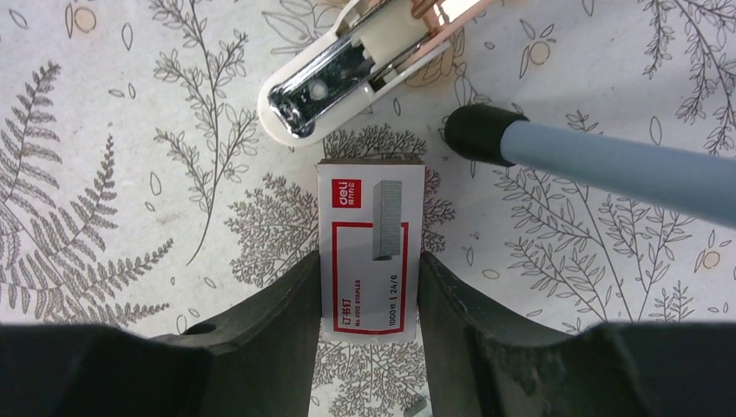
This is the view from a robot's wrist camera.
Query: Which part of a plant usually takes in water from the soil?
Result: The roots usually take in water from the soil.
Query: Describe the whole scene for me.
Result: Two dark gripper fingers are on either side of a small white and red box on a pale surface printed with leaves and ferns. Above the box is part of a stapler with a shiny metal end, and a grey-blue rod with a black tip comes in from the right. A small bit of another object shows at the bottom edge.
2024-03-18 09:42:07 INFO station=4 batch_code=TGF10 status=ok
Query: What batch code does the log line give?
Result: The batch code is TGF10.
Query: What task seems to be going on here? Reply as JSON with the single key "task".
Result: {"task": "gripping or placing a small box on a patterned surface"}
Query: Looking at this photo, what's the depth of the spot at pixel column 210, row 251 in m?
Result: Estimated at 0.148 m.
